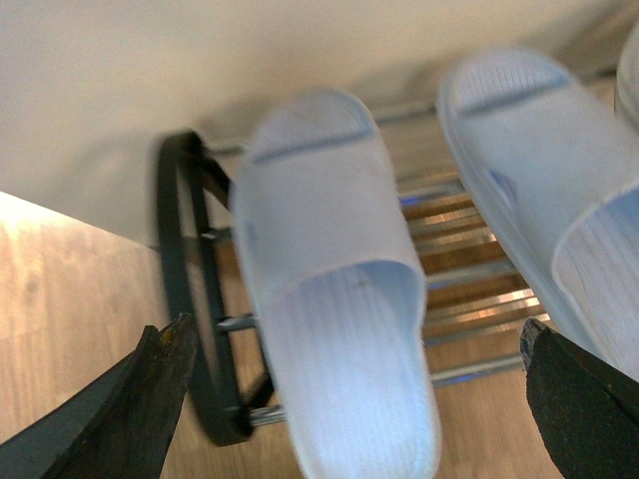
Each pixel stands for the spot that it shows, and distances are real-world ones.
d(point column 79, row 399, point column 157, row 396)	1.5 cm.
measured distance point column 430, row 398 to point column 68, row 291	69.0 cm.
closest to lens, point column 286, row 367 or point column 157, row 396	Point column 157, row 396.
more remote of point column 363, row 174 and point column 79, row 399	Point column 363, row 174.
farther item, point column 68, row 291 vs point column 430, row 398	Point column 68, row 291.
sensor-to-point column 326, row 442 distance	20.2 cm.
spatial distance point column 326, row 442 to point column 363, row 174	13.6 cm.
